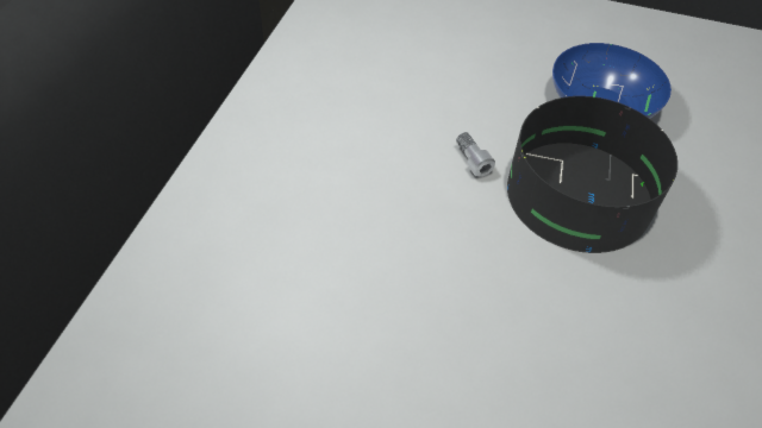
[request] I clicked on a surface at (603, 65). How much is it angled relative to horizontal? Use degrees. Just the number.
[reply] 44
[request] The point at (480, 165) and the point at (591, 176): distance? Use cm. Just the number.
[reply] 14.5
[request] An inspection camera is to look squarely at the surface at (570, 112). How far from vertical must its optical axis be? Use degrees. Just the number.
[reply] 90
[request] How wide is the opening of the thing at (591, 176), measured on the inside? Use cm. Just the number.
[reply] 17.7
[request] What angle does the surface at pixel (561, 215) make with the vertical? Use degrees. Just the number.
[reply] 0
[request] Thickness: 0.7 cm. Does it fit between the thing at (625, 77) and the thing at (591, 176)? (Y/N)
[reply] Y
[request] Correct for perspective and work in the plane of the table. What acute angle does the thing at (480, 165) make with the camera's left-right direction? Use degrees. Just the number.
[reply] 66
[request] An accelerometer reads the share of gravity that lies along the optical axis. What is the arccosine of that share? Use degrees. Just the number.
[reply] 40
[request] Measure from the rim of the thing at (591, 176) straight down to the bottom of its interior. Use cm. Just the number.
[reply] 7.9
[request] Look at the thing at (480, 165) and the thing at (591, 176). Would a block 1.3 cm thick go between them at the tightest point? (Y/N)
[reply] Y
